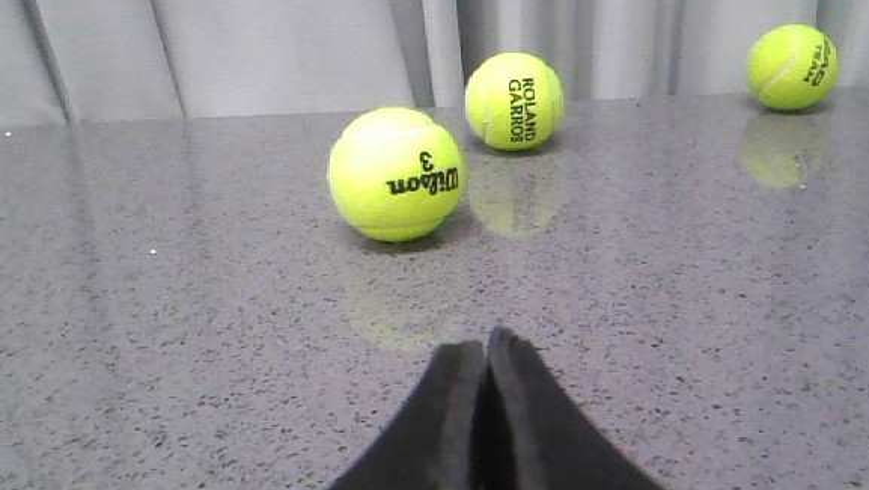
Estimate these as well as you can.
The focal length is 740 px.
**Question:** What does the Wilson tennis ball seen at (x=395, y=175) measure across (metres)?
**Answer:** 0.068

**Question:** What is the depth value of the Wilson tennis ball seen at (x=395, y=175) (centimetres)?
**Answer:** 34.6

